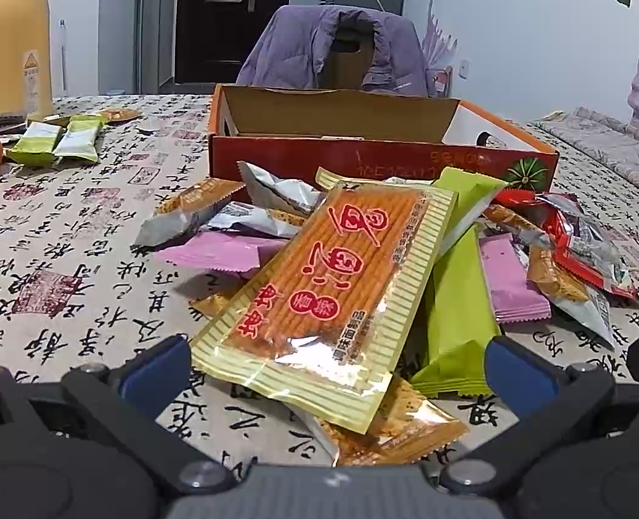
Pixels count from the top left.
**Question:** Which is closer to the camera if you compare the surface at (601,378) and the surface at (141,330)?
**Answer:** surface at (601,378)

**Question:** Tell me the distance between the surface at (577,468) and the surface at (582,411). I need it in m.
**Answer:** 0.022

**Question:** hey which is further back, the surface at (471,349) or the surface at (366,406)
**Answer:** surface at (471,349)

**Question:** Which of the surface at (577,468) and the surface at (6,40) is at the front, depth-wise?
**Answer:** surface at (577,468)

**Question:** How far is the surface at (582,411) from me, looking through this camera (m)?
**Answer:** 0.073

**Question:** Give an estimate of the distance between the surface at (471,349) and the surface at (6,40). I need it in m.
**Answer:** 0.685

**Question:** How far does the surface at (141,330) sit from the surface at (601,378) (m)?
**Answer:** 0.231

